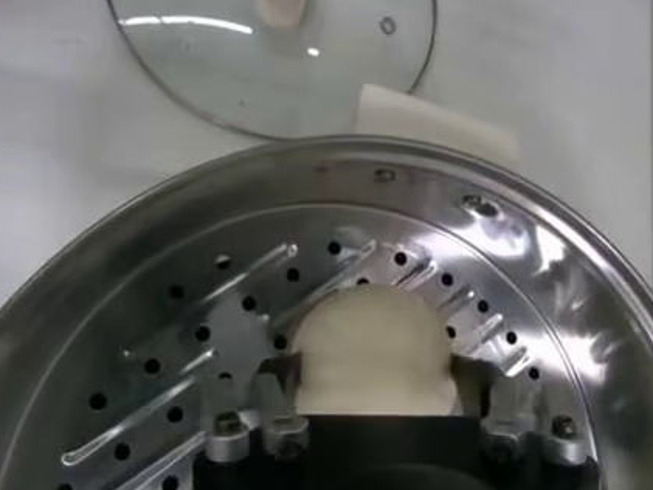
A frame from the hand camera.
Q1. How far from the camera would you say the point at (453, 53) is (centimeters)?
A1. 46.2 cm

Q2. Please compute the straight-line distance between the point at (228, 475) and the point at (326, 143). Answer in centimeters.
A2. 13.5 cm

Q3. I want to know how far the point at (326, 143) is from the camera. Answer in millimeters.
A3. 217 mm

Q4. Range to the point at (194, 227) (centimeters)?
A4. 23.8 cm

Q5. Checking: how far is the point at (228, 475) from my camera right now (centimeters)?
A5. 13.7 cm

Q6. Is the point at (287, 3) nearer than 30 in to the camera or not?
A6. yes

